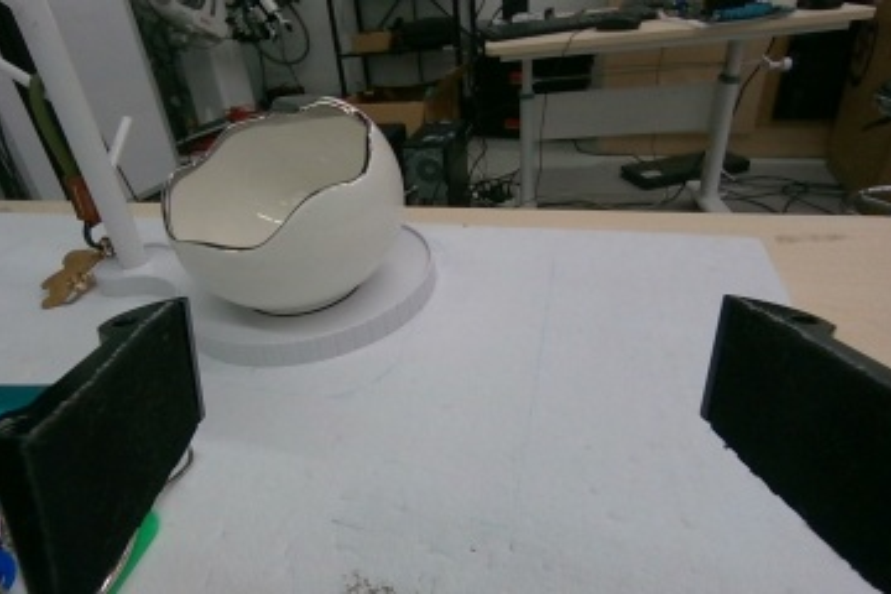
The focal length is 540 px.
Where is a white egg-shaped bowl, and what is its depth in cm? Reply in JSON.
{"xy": [285, 266], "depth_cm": 26.3}
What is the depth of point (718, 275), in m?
0.31
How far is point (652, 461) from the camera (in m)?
0.21
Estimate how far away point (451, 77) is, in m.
2.68
